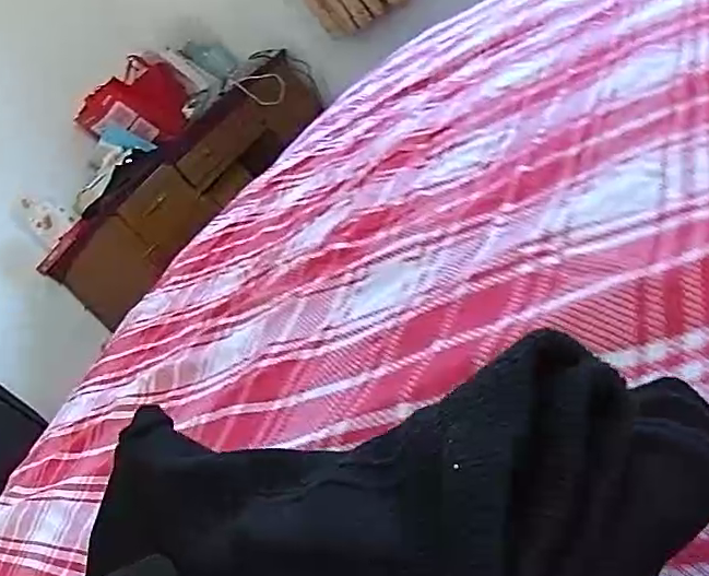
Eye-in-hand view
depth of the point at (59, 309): 263 cm
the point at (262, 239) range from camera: 75 cm
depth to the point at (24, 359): 252 cm
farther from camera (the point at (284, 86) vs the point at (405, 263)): the point at (284, 86)
